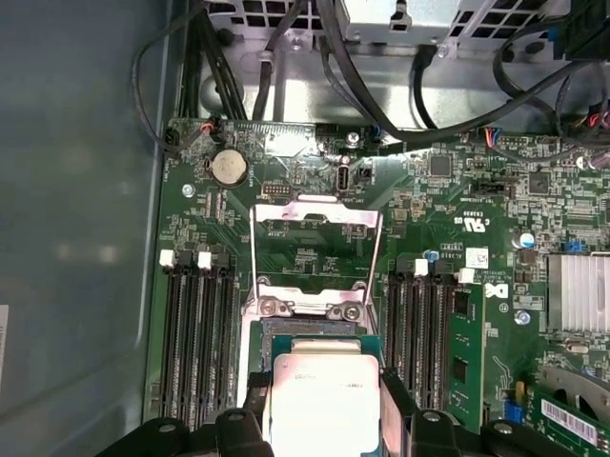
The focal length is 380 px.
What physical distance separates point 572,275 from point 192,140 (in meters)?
0.220

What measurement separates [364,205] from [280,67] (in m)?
0.106

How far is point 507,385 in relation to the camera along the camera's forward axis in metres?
0.210

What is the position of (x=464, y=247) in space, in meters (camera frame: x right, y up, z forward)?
(0.093, -0.008, 0.217)

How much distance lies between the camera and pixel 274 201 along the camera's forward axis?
0.220 meters

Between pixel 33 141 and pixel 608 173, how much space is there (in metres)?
0.285

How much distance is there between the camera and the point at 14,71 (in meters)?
0.114

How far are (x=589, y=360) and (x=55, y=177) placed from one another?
277 mm

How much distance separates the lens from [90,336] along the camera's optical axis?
0.526ft

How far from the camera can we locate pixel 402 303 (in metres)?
0.211

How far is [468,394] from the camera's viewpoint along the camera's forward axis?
0.611 feet

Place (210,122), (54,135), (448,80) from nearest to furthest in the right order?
(54,135) → (210,122) → (448,80)

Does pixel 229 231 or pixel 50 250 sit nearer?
pixel 50 250

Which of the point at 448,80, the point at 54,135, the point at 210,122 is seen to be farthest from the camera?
the point at 448,80

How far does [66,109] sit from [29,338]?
0.270 ft

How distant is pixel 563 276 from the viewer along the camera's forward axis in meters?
0.203

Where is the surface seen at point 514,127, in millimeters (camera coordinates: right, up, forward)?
(132, 66, 235)

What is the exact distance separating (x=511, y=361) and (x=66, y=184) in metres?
0.236

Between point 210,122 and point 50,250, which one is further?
point 210,122

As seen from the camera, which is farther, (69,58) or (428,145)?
(428,145)

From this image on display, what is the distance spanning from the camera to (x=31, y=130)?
0.400 feet

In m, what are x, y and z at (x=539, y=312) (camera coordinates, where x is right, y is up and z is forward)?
(0.135, -0.046, 0.213)

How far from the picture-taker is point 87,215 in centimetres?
15.4
